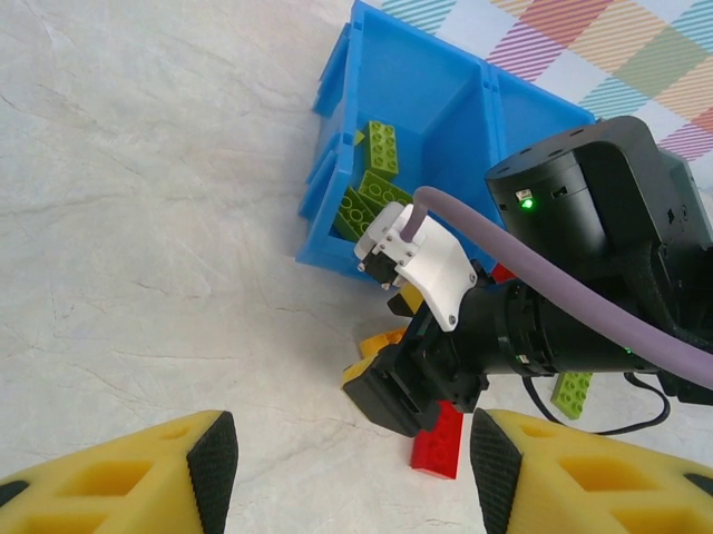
Question: Which sits further from the lens, the surface at (560, 69) or the table at pixel (134, 223)?
Answer: the surface at (560, 69)

Question: What distance is the red lego at pixel (440, 442) from the camera at? Roughly is fine.
Answer: The camera is 14 inches from the red lego at pixel (440, 442).

Question: If you measured from the camera, would the surface at (596, 68) or the surface at (372, 327) be closer?
Answer: The surface at (372, 327) sits closer.

Question: Now find how far the surface at (130, 128) is from the red lego at pixel (440, 442). Roughly is fine.
Answer: Straight line: 15 inches.

Question: Between the table at pixel (134, 223) and the surface at (596, 68), what's the distance? Roughly is fine.
Answer: I'd say 26 inches.

